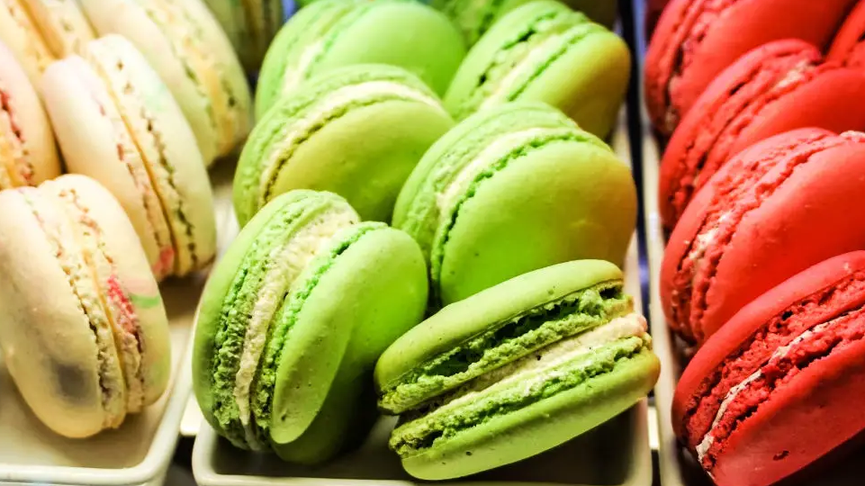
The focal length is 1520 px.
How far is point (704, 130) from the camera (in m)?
0.283
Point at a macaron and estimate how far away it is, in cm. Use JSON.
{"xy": [515, 371], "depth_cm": 23.8}
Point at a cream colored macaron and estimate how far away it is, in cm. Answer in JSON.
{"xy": [74, 304], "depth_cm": 25.0}
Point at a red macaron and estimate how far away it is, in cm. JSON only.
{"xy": [808, 371], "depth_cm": 23.1}
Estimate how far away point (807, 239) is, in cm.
25.0
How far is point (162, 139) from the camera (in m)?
0.280
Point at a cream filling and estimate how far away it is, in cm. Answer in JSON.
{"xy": [275, 295], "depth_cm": 24.5}
